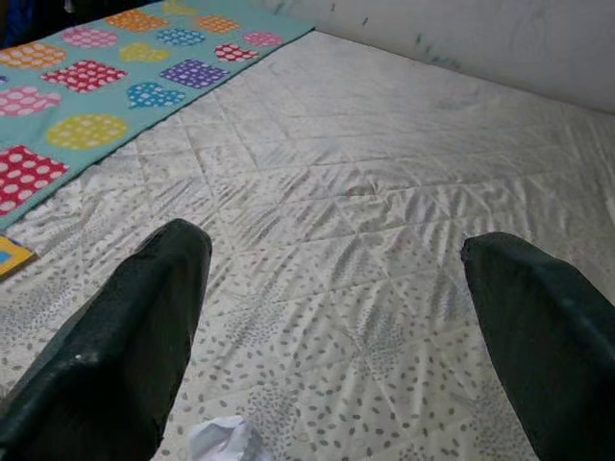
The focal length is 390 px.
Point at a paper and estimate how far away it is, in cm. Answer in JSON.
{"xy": [223, 441], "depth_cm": 35.5}
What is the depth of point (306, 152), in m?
0.795
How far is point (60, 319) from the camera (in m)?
0.459
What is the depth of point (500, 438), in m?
0.427
